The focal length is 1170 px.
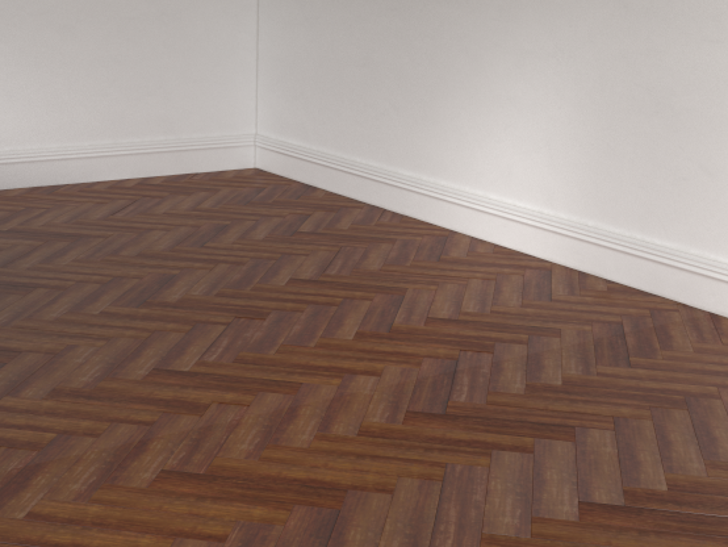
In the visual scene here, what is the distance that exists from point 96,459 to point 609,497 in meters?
1.55

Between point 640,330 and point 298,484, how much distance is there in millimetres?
2162

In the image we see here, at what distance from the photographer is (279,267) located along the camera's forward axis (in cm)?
581

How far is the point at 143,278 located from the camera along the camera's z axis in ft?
18.1

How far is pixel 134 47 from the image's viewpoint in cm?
771

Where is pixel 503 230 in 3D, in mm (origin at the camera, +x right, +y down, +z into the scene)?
(764, -231, 6420)

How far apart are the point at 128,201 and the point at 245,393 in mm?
3311

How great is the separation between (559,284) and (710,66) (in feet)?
4.00

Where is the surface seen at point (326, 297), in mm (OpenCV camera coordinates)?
(-172, 113, 5332)

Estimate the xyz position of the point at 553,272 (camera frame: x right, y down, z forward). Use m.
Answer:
(0.96, 0.00, 5.93)

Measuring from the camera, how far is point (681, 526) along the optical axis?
329 cm

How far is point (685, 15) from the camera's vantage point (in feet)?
17.5

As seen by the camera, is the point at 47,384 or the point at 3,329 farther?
the point at 3,329

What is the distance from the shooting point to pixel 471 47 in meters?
6.49

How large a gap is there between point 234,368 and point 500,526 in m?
1.47

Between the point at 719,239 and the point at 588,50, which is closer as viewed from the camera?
the point at 719,239

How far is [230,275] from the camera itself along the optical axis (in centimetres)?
563

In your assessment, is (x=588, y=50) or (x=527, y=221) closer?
(x=588, y=50)

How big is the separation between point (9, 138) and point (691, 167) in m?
4.22

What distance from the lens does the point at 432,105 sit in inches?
268

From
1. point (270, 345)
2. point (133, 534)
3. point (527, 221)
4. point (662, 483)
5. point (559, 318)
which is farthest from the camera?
point (527, 221)

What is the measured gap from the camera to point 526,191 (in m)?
6.27

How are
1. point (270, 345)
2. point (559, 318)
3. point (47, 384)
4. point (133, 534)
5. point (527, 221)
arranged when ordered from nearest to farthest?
1. point (133, 534)
2. point (47, 384)
3. point (270, 345)
4. point (559, 318)
5. point (527, 221)
